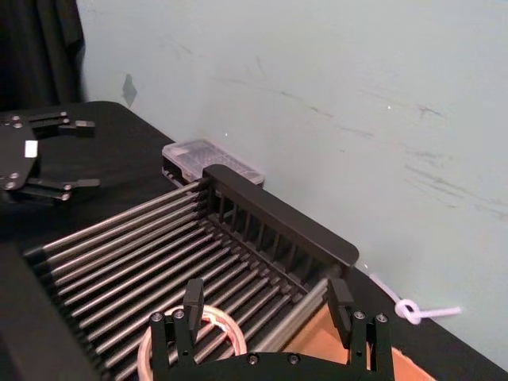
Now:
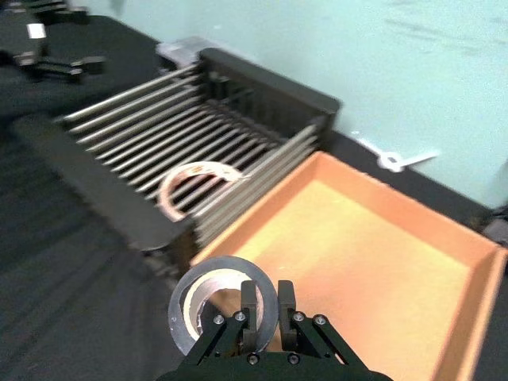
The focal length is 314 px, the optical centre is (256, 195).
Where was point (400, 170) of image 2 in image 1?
[419, 322]
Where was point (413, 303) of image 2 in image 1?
out of view
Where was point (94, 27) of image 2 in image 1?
[104, 115]
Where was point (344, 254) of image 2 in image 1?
out of view
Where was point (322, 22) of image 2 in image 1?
[337, 154]
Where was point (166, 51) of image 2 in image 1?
[172, 155]
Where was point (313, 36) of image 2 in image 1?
[326, 165]
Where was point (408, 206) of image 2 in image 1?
out of view
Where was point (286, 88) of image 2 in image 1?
[296, 225]
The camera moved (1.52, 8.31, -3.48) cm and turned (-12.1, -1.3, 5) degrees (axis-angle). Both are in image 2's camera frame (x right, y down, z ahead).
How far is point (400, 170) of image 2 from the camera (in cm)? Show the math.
Same point in image 1: (419, 322)
Lens distortion: small
Without the rotation = (419, 322) rotated by (12.1, 1.3, -5) degrees = (426, 237)
Shift in y = 237 - 170 = 67 px
Pixels from centre = 237 - 195 = 42 px
Depth = (focal length × move down - pixels from centre × move ahead) / shift = (314 × 8.31 - 42 × (-3.48)) / 67 = (2609.34 - (-146.16)) / 67 = 2755.5 / 67 = 41.1 cm
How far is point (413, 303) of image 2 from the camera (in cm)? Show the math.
Same point in image 1: out of view, so can't triangulate
Depth by eye ≈ 27.9 cm
